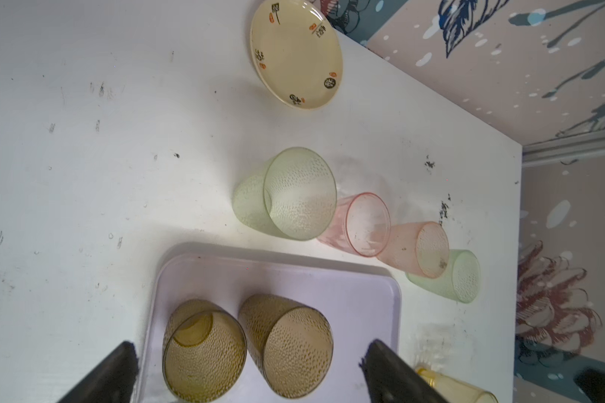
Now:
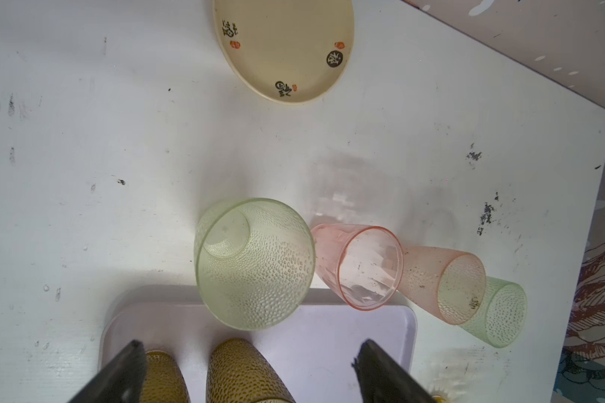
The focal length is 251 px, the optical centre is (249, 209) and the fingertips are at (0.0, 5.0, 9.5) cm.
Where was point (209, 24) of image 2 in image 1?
[247, 51]
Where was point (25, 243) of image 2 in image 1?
[98, 196]
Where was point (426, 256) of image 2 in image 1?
[405, 228]
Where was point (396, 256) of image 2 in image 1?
[385, 220]
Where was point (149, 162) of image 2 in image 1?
[198, 142]
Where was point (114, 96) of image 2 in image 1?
[175, 92]
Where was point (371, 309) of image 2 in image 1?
[370, 255]
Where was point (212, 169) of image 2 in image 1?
[244, 154]
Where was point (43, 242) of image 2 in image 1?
[112, 196]
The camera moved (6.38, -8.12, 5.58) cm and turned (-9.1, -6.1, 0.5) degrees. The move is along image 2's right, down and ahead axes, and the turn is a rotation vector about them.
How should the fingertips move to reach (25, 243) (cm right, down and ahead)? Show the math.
In image 1: (98, 196)
Lens distortion: small
Corrected for the turn = (98, 196) rotated by (9.1, 6.1, -0.5) degrees = (130, 158)
Parallax in x = 130 - 25 = 105 px
Pixels from centre = 130 - 249 = -119 px
Depth = (focal length * move right - pixels from centre * move ahead) / parallax = (251 * 6.38 - (-119) * 5.58) / 105 = (1601.38 - (-664.02)) / 105 = 2265.4 / 105 = 21.6 cm
Right of the camera ~ -19.4 cm
Down from the camera ~ 2.7 cm
From the fingertips = (right, down, depth) - fingertips = (-19.4, 2.7, 21.6) - (0.0, 5.0, 9.5) = (-19.4, -2.3, 12.1) cm
Between the fingers? no
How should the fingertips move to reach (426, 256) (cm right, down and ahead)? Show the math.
In image 1: (405, 228)
Lens distortion: small
Corrected for the turn = (405, 228) rotated by (9.1, 6.1, -0.5) degrees = (445, 186)
Parallax in y = 186 - 256 = -70 px
Pixels from centre = 186 - 209 = -23 px
Depth = (focal length * move down - pixels from centre * move ahead) / parallax = (251 * (-8.12) - (-23) * 5.58) / (-70) = (-2038.12 - (-128.34)) / (-70) = -1909.78 / (-70) = 27.3 cm
Right of the camera ~ 19.3 cm
Down from the camera ~ 4.8 cm
From the fingertips = (right, down, depth) - fingertips = (19.3, 4.8, 27.3) - (0.0, 5.0, 9.5) = (19.3, -0.2, 17.8) cm
Between the fingers? no
